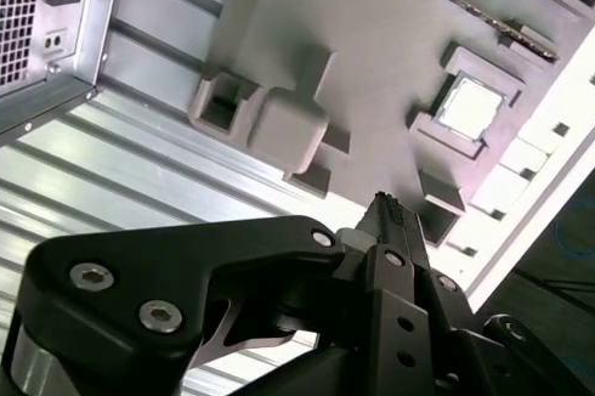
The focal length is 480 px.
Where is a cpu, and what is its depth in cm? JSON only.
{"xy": [471, 105], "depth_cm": 32.5}
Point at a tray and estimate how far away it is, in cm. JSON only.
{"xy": [368, 40], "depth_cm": 31.7}
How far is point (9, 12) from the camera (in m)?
0.237
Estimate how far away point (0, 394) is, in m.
0.087
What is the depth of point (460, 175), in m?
0.368
